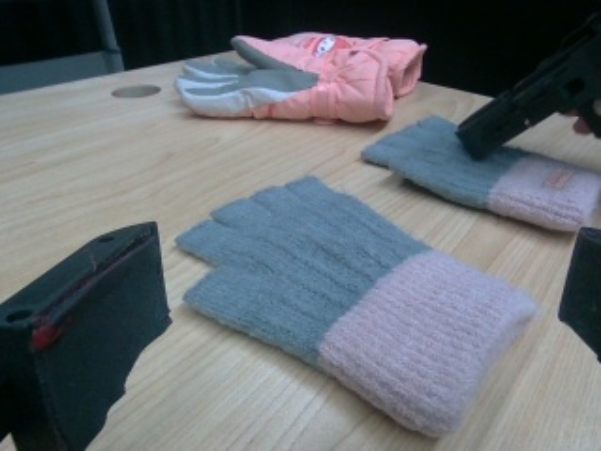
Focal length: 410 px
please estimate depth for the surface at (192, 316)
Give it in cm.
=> ~17.7 centimetres
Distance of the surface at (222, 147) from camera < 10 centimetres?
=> Nope
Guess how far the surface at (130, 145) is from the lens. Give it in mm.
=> ~327 millimetres
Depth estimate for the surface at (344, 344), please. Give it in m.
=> ~0.145 metres
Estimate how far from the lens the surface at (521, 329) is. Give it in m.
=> ~0.149 metres
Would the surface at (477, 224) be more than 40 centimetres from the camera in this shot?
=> Nope
